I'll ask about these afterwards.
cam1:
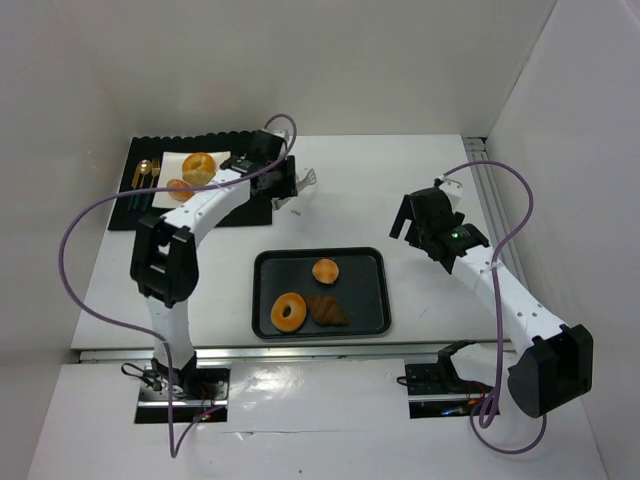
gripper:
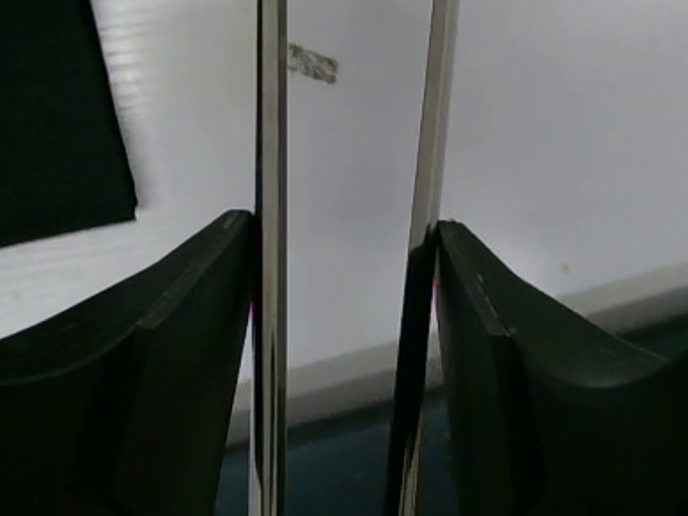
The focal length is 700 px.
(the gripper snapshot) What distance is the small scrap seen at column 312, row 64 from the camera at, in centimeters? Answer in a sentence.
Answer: The camera sees the small scrap seen at column 312, row 64 at a depth of 25.9 centimetres.
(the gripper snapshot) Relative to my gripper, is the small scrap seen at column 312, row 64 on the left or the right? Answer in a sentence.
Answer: Compared with the jaws, the small scrap seen at column 312, row 64 is off to the left.
